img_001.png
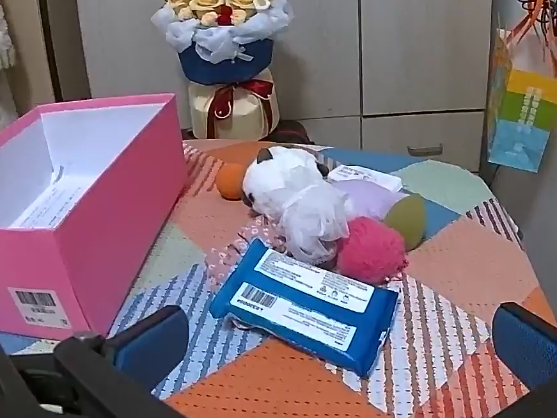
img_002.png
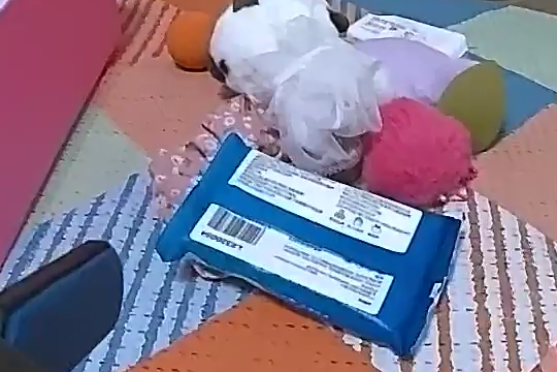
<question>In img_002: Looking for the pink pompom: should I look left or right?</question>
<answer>right</answer>
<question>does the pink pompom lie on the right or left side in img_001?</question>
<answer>right</answer>
